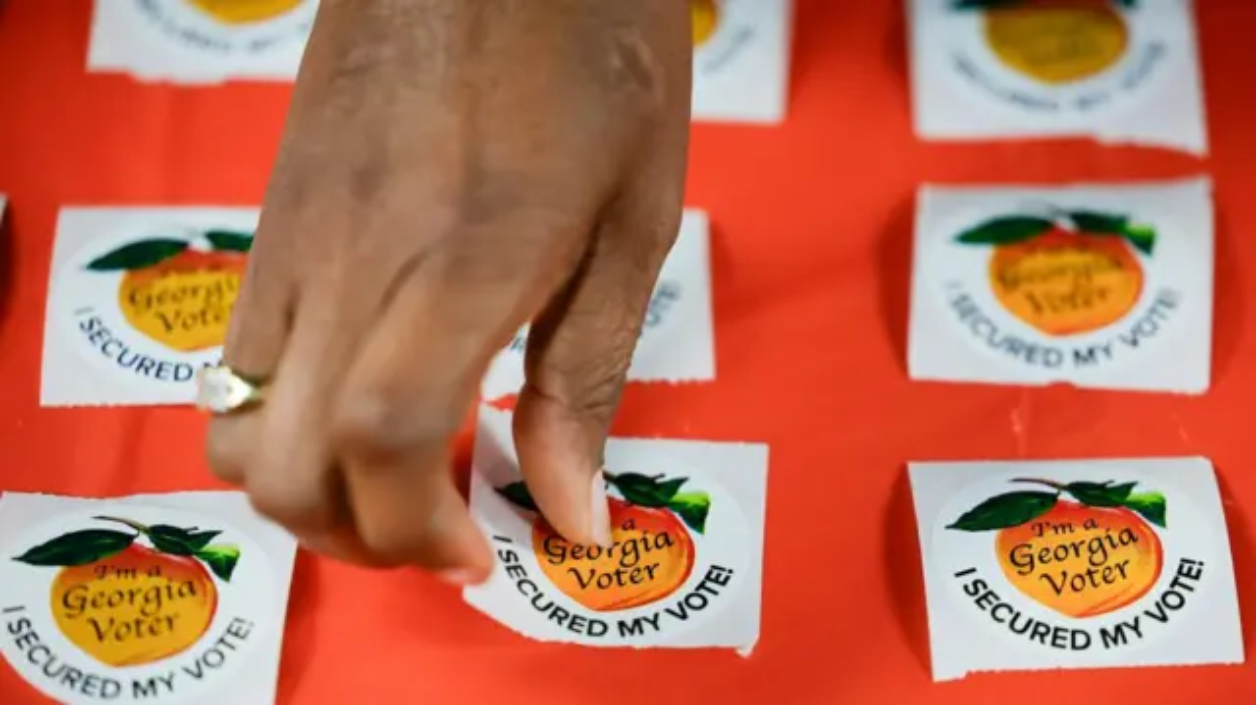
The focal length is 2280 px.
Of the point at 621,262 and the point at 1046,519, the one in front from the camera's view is the point at 621,262.
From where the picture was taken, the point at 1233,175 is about 0.448 m away.
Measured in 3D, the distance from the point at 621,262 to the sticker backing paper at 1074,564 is 0.109 m.
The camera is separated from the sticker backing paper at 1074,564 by 0.402 m.
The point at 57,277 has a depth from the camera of 0.428 m.
